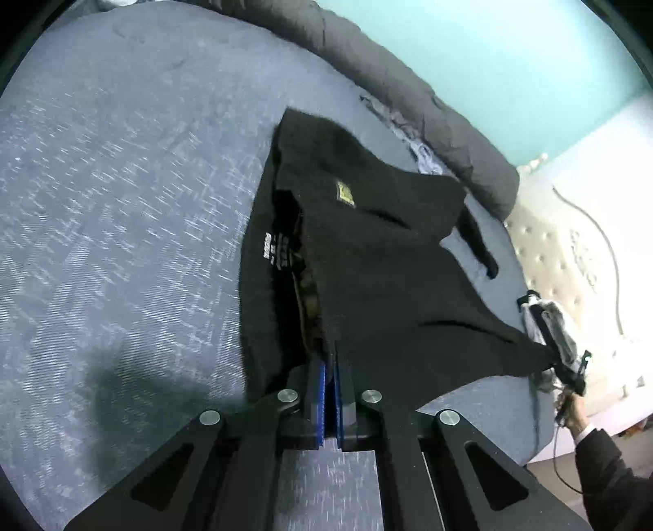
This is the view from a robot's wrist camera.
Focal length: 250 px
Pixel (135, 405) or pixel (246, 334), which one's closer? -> Pixel (135, 405).
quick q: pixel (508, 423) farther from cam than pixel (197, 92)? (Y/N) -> Y.
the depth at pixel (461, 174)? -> Roughly 960 mm.
